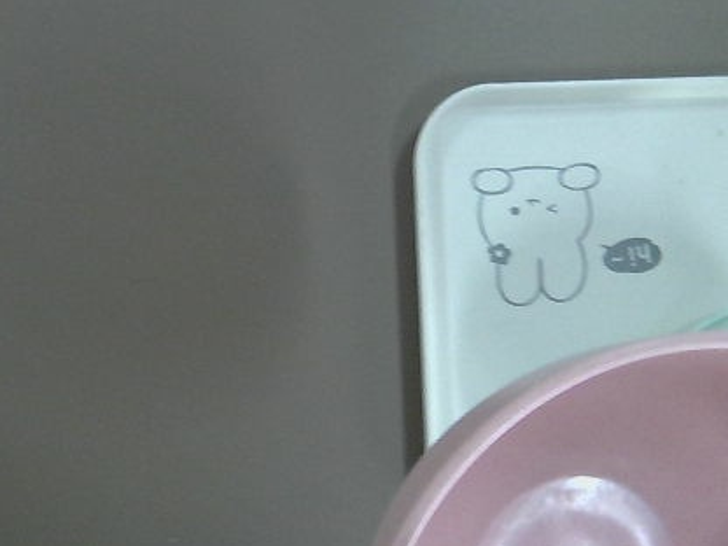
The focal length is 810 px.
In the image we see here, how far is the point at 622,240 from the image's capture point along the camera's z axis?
15.11 inches

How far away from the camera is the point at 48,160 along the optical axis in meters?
0.332

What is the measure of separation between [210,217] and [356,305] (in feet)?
0.242

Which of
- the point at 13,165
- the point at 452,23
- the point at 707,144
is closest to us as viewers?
the point at 13,165

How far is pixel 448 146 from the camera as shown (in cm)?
36.6

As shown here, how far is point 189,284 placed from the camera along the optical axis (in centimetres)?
34.3

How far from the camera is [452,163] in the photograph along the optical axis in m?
0.367

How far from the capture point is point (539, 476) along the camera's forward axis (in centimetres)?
21.5

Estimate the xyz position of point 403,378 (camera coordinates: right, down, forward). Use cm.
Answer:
(1.7, 4.6, 36.2)

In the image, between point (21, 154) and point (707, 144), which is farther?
point (707, 144)

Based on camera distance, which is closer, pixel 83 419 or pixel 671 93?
pixel 83 419

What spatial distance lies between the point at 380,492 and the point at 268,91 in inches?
7.14

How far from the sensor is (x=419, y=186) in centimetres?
35.7

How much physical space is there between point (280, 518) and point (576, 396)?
187mm

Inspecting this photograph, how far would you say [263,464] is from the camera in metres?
0.349

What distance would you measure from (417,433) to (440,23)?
18.3 centimetres

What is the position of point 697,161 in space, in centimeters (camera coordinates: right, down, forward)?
(15.5, -5.2, 39.2)

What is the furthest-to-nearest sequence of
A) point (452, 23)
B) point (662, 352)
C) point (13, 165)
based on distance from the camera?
point (452, 23) → point (13, 165) → point (662, 352)

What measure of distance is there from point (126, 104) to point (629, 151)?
228mm

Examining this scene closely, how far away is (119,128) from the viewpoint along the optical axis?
33.8 cm

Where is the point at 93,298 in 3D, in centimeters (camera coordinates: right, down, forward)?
(-11.4, 1.1, 33.5)

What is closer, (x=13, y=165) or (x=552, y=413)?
(x=552, y=413)

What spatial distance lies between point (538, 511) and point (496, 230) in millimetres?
174
